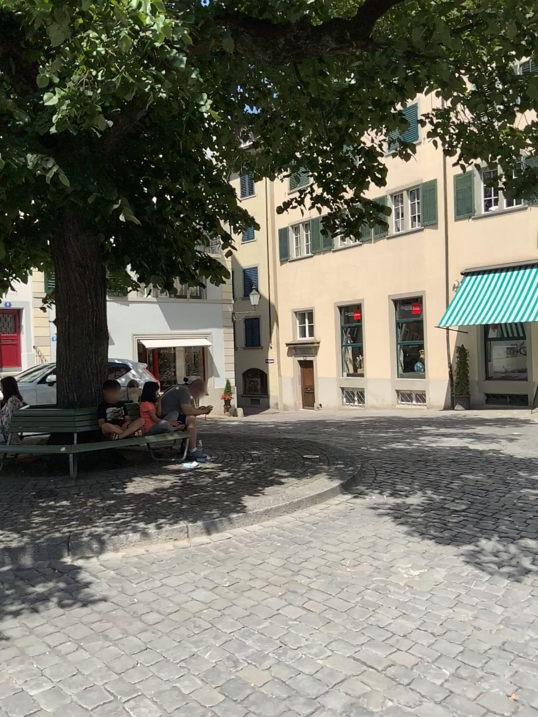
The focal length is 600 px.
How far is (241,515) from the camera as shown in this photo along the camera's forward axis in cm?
488

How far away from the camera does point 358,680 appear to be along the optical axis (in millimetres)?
2611

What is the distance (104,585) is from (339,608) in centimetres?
143

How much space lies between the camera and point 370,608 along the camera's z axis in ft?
10.7

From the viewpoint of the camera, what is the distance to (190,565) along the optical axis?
3.85 m

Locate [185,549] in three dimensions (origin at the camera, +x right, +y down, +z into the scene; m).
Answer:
(-0.59, 1.33, 4.14)

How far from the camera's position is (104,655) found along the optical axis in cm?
283

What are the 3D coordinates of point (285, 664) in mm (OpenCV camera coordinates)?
(72, 1404, 2730)

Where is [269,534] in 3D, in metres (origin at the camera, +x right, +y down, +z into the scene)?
(-0.01, 1.31, 4.39)

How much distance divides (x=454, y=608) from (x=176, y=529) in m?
2.15

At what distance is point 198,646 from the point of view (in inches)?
114

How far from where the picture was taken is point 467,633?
2.99 meters

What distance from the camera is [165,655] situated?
2818 millimetres

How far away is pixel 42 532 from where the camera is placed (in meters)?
4.55
